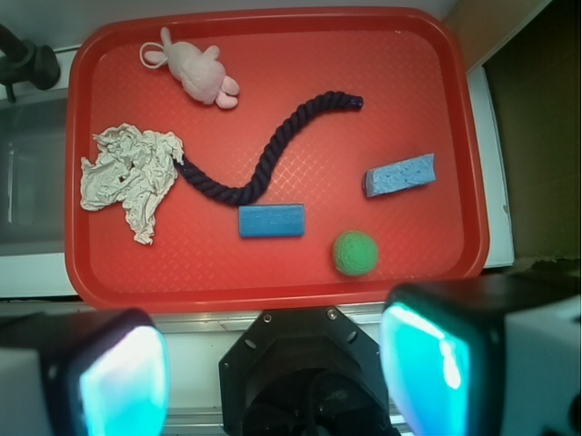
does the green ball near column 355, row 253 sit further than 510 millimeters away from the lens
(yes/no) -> no
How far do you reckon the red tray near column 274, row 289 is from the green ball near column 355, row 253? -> 84 millimeters
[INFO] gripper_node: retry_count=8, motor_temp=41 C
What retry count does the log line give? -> 8
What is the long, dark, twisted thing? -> A piece of rope
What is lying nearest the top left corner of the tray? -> It is a small pale pink stuffed toy.
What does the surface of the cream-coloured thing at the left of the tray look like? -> It is crumpled and full of wrinkles.
